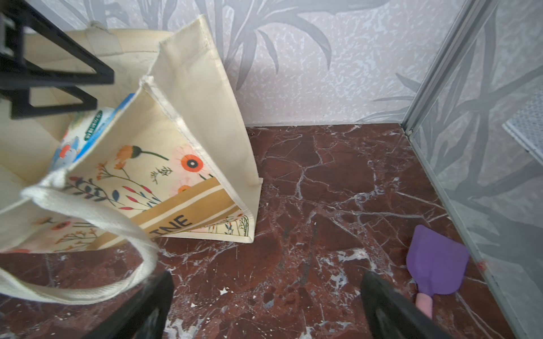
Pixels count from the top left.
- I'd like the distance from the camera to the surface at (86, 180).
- 0.157 m
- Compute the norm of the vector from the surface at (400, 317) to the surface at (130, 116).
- 0.189 m
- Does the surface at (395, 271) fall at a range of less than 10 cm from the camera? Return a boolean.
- False
